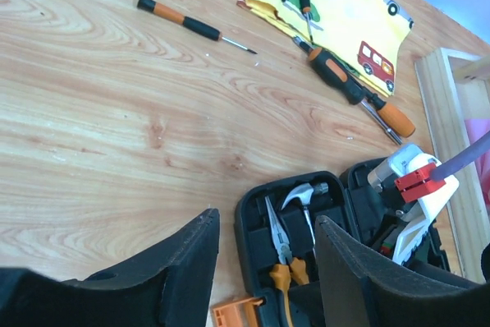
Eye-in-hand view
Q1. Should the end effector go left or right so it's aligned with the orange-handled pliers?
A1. right

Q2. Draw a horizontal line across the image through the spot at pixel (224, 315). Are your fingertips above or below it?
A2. above

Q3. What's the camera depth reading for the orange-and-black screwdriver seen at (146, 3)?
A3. 33.7 centimetres

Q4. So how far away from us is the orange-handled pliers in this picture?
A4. 33.7 centimetres

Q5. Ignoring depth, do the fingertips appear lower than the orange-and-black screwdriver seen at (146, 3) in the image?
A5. yes

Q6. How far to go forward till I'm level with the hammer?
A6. 14.5 centimetres

